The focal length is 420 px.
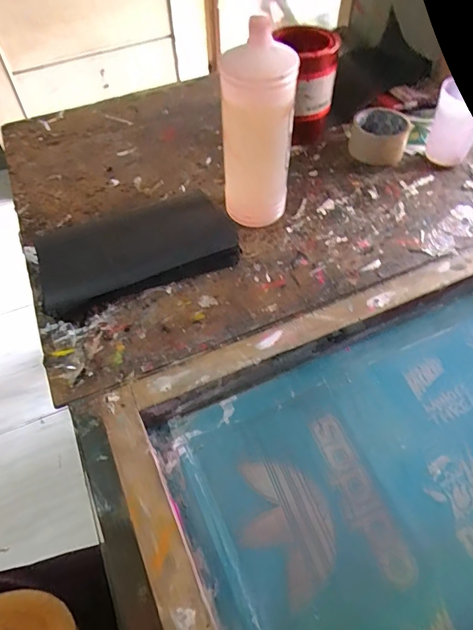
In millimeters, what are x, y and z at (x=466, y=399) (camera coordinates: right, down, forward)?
(232, 85, 425)

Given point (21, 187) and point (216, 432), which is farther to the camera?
point (21, 187)

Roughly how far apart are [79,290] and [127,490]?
0.267m

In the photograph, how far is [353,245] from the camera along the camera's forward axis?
0.565m

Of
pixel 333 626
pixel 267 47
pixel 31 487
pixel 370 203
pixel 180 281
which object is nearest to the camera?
pixel 333 626

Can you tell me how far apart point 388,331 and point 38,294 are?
1.375 feet

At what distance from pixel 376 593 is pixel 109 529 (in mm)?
225

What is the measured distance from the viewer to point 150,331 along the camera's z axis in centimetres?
49.1

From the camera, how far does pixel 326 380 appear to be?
17.18 inches

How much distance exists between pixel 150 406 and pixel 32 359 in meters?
0.964

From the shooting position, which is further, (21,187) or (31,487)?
(31,487)

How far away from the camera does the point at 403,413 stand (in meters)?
0.421

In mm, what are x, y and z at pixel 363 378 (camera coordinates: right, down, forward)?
(133, 67, 441)

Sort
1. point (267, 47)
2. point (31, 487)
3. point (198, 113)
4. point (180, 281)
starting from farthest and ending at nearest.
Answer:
point (31, 487)
point (198, 113)
point (180, 281)
point (267, 47)

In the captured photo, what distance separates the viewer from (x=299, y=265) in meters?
0.544

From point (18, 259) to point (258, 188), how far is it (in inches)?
49.42

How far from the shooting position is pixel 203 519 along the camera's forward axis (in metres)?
0.365

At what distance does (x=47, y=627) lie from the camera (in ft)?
1.009

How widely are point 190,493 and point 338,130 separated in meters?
0.642

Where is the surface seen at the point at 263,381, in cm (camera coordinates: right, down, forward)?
(2.8, 7.0, 44.3)

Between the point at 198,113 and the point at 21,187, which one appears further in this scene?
the point at 198,113

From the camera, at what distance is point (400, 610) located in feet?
1.057

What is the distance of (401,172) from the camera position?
0.659 metres
